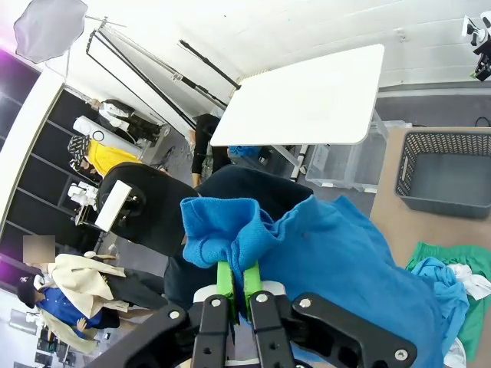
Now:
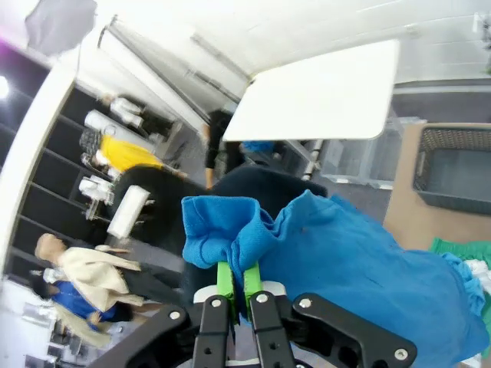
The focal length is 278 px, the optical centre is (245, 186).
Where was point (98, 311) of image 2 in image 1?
[84, 318]
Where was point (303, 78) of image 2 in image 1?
[288, 83]
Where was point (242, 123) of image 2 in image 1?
[229, 127]
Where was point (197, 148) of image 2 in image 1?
[184, 153]
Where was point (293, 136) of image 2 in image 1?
[280, 141]
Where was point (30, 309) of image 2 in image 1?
[17, 316]
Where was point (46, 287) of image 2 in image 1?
[32, 294]
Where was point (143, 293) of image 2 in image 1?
[129, 299]
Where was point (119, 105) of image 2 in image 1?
[106, 111]
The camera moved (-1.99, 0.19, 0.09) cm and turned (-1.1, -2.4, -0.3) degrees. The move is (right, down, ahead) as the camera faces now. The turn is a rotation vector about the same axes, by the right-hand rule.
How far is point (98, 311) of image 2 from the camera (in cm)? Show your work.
Same point in image 1: (84, 318)
Lens distortion: too large to triangulate
Depth ≈ 206.8 cm
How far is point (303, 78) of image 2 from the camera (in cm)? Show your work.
Same point in image 1: (288, 83)
Lens distortion: too large to triangulate
Depth ≈ 153.0 cm
